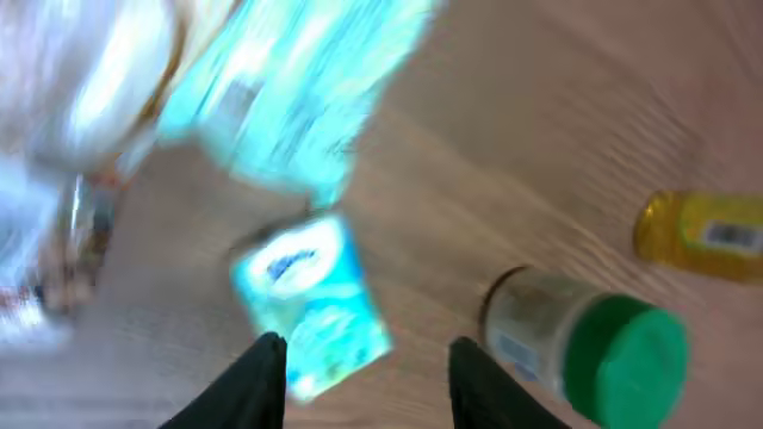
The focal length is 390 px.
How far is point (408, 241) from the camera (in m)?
0.214
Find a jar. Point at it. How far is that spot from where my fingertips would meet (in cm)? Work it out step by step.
Where the fingertips would meet: pixel (377, 354), depth ≈ 9.5 cm
Jar: pixel (589, 341), depth ≈ 18.0 cm
Ahead = object depth - fingertip depth = 18.0 - 9.5 = 8.5 cm
Right of the fingertips ≈ 9.9 cm
Down from the fingertips ≈ 2.5 cm
Straight-line distance = sqrt(ahead^2 + right^2 + down^2) = sqrt(8.5^2 + 9.9^2 + 2.5^2) = 13.3 cm
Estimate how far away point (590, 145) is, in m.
0.267
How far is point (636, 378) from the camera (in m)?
0.175
